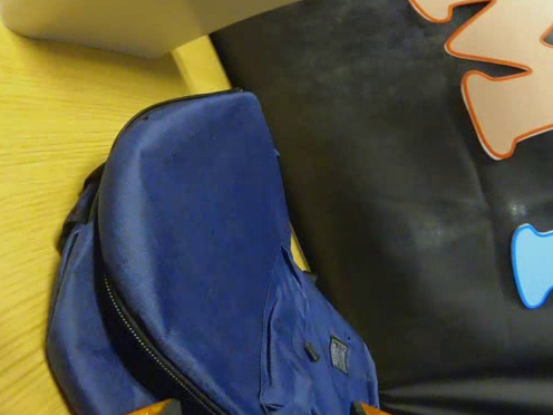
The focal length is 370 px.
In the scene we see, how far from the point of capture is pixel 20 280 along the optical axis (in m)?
0.131

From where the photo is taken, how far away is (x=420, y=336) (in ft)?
1.943

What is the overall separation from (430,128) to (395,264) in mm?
267

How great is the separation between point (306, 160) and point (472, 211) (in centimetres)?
29.4

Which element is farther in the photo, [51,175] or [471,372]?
[471,372]

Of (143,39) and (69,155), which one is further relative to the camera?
(143,39)

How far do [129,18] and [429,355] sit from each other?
737 millimetres

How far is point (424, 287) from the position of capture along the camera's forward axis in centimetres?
57.5

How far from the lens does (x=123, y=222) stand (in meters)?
0.147

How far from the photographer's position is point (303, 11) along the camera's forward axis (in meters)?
0.538

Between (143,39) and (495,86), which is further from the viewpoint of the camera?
(495,86)

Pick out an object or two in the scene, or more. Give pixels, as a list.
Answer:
- blue fabric schoolbag [202,291]

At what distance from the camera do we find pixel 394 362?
2.026ft

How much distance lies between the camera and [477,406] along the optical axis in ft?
1.907

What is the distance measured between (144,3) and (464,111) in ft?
1.577

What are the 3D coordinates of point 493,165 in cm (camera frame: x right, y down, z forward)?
(34.6, -8.9, 50.2)

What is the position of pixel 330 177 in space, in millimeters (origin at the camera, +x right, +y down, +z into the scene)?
(90, -57, 593)

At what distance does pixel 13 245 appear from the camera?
5.32 inches
